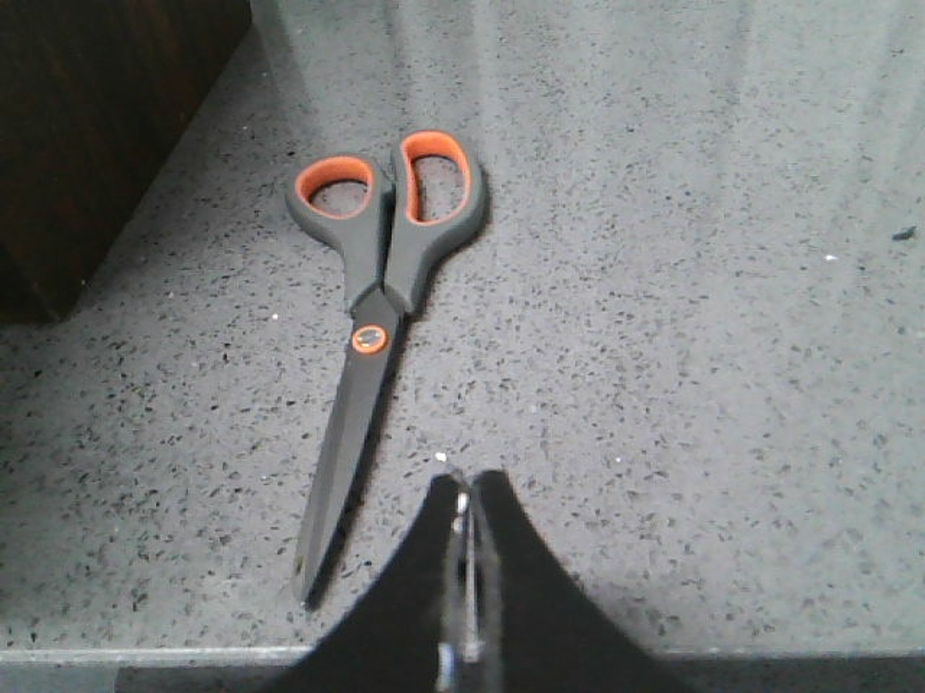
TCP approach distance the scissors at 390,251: 0.145 m
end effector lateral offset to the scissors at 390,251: left 0.026 m
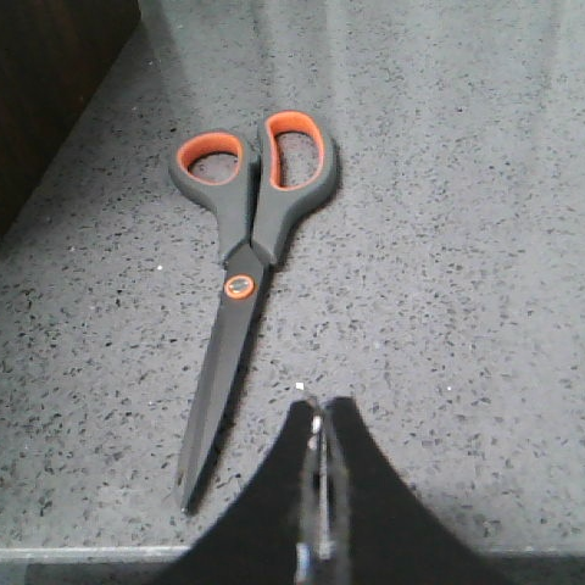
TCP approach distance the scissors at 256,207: 0.153 m
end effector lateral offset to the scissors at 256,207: left 0.026 m
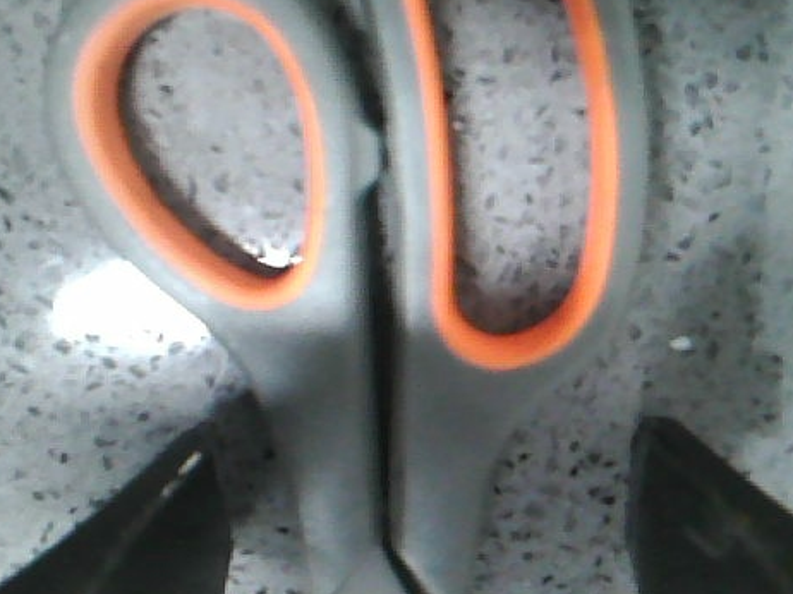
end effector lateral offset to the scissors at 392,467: left 0.006 m
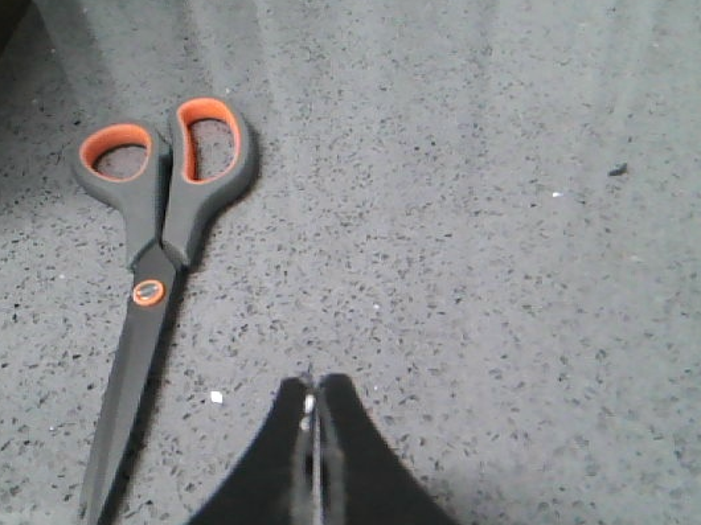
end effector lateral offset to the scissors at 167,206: left 0.057 m
